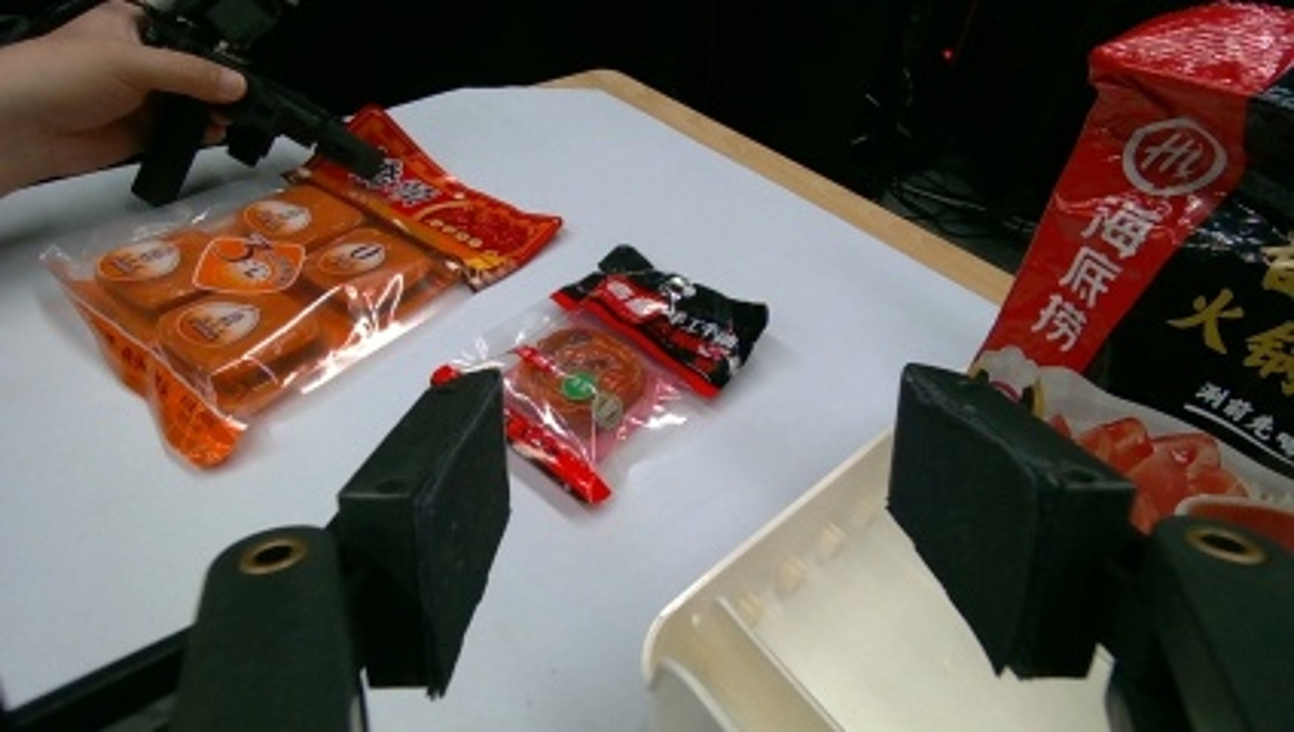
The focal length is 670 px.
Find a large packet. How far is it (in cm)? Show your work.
Location: (245, 288)
Edge pixels: (113, 370), (352, 201)
Span in pixels = sqrt((352 - 113)**2 + (370 - 201)**2) = 293 px
Physical span ~ 16.4 cm
Depth = focal length * physical span / span in pixels = 670 * 16.4 / 293 = 37.5 cm
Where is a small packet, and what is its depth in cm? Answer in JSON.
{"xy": [627, 352], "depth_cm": 34.5}
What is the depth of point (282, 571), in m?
0.061
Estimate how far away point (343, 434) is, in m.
0.315
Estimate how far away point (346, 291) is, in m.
0.364
